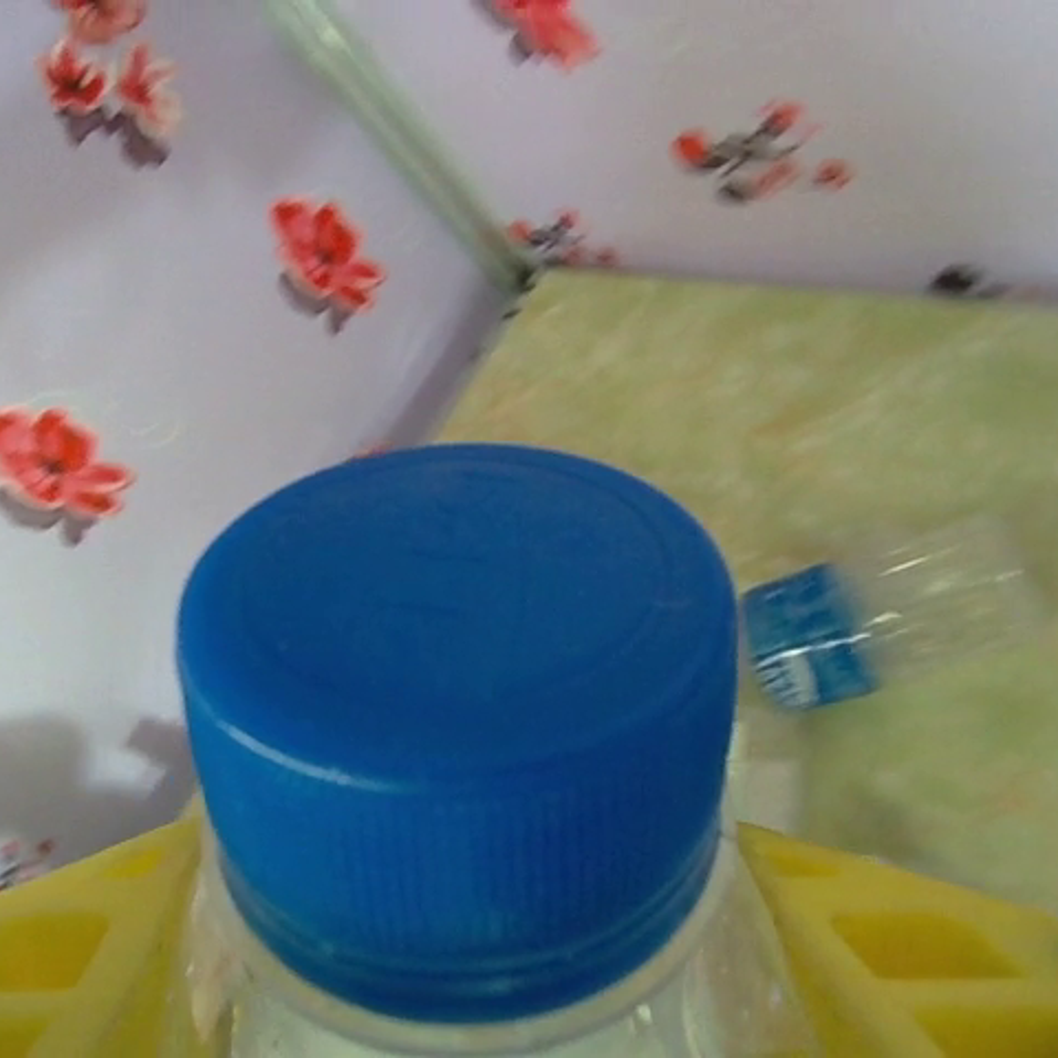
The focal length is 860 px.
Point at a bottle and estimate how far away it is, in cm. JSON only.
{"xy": [459, 651], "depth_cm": 6.4}
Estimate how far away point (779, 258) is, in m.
0.59
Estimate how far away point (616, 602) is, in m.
0.07
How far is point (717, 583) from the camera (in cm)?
6.9
